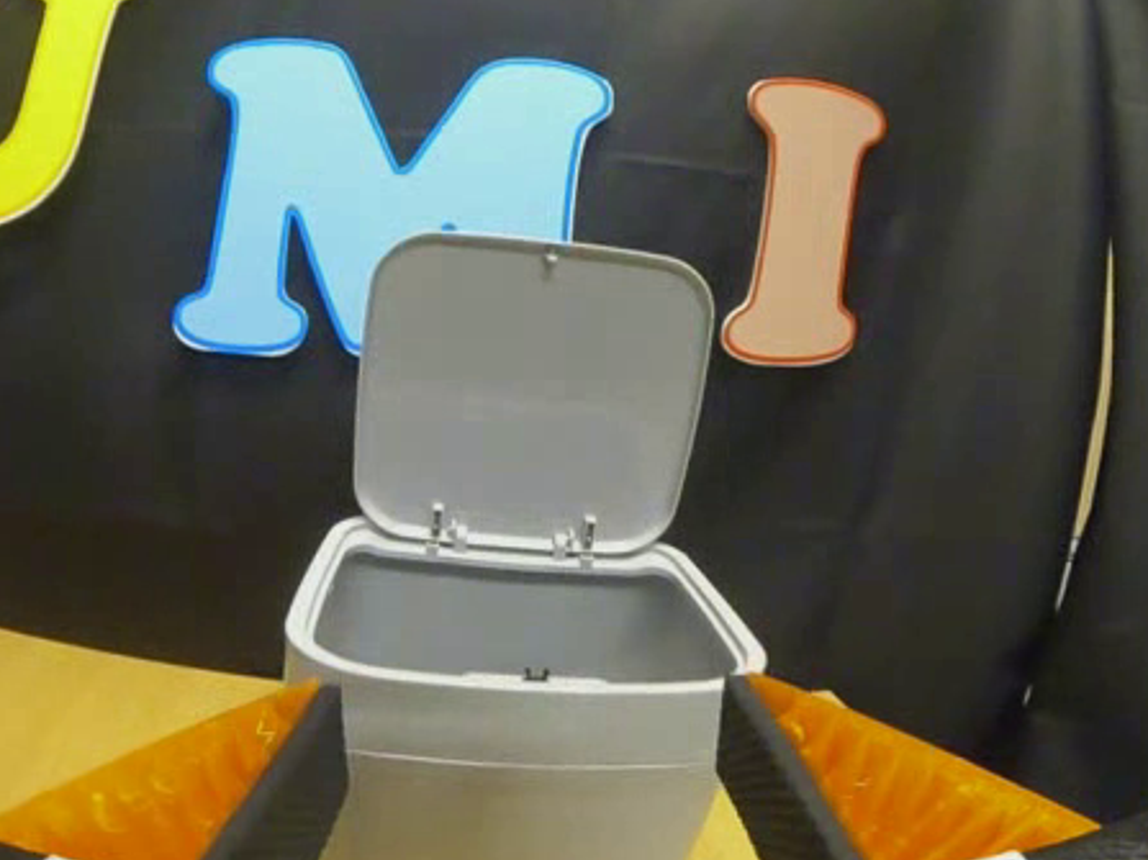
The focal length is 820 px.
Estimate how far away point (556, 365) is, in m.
0.431
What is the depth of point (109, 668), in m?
0.631
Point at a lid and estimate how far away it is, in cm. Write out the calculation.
Location: (530, 391)
Edge pixels: (361, 374), (698, 414)
Span in pixels = sqrt((698 - 361)**2 + (414 - 374)**2) = 339 px
Actual span ~ 18.4 cm
Distance = focal length * actual span / span in pixels = 820 * 18.4 / 339 = 44.5 cm
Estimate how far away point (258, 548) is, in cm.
66.7
